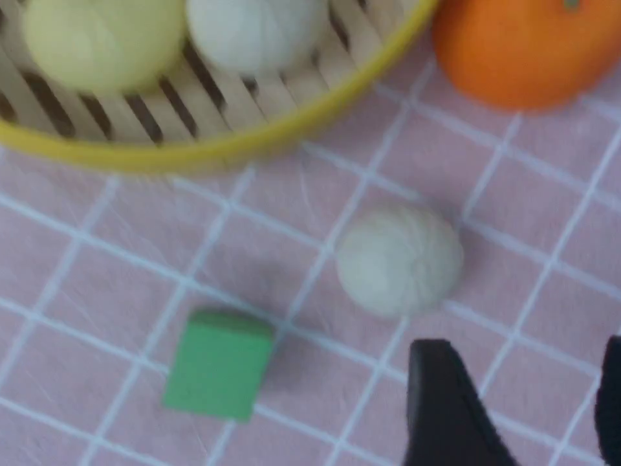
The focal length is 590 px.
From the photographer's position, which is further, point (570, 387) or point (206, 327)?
point (570, 387)

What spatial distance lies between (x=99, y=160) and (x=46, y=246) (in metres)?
0.068

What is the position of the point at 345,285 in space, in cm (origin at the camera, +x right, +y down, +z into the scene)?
(1.5, 2.3, 25.1)

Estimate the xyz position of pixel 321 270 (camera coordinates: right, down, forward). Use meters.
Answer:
(0.005, 0.017, 0.264)

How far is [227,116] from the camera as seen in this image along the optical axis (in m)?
0.245

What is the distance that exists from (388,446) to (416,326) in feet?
0.182

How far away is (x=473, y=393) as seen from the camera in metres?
0.095

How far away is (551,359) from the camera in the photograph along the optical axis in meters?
0.279

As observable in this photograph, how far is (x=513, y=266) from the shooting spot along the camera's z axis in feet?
0.910

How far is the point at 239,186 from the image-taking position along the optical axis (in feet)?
0.849

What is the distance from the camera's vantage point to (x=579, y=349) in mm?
281

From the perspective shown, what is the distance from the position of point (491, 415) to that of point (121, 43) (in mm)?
224

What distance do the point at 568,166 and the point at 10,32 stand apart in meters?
0.250

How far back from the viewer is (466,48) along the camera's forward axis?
0.244 m

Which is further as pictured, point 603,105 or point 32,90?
point 603,105

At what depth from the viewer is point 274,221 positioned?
26.1 cm

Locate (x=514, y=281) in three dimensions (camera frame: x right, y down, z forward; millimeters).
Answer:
(94, 23, 277)

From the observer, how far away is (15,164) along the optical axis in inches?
9.62

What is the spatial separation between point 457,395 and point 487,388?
19.6 cm

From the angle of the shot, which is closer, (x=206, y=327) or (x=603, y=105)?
(x=206, y=327)

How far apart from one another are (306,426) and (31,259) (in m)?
0.140
